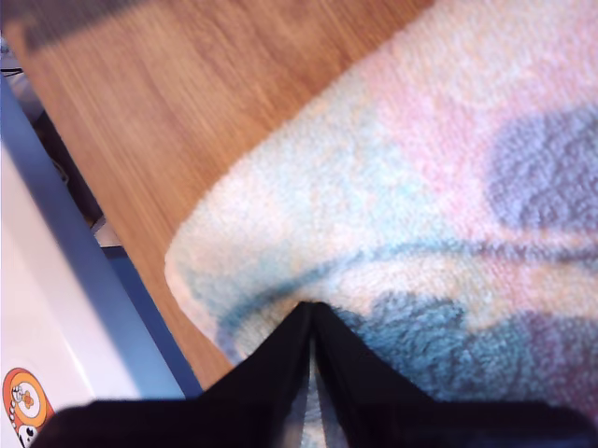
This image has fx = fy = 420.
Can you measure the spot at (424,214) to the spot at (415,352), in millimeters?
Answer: 39 millimeters
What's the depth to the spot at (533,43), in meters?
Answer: 0.098 meters
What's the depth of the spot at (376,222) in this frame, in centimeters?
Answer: 12.0 centimeters
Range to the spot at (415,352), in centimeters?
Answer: 11.8 centimeters
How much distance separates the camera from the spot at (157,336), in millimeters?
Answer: 203 millimeters
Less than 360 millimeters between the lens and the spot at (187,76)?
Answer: yes
